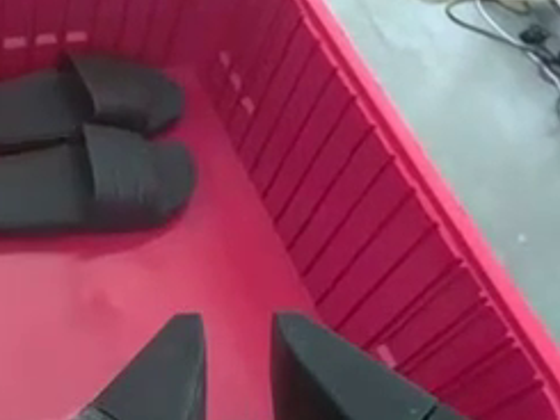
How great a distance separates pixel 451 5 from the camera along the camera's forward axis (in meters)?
3.307

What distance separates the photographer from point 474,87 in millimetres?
2961

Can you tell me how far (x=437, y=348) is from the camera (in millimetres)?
593

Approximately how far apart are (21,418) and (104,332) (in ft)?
0.344

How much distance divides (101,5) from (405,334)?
424 millimetres

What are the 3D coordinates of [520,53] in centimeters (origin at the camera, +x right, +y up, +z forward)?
(98.4, 65.6, 327.6)

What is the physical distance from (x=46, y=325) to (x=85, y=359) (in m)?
0.045

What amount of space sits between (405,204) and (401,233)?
25 millimetres

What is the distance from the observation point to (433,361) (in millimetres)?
601

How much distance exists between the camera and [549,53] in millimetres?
3341

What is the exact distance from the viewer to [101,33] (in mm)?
750

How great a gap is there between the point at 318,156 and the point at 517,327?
0.231 metres

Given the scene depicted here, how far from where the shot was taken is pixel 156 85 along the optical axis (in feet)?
2.537

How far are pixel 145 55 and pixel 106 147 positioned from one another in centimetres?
17.6

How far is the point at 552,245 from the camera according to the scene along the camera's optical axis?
2.556 metres

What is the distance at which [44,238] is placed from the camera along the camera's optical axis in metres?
0.664

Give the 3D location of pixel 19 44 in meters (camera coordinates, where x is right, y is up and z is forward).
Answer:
(-0.260, 0.165, 0.709)

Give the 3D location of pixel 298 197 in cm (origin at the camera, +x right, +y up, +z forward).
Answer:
(1.4, 1.2, 71.7)
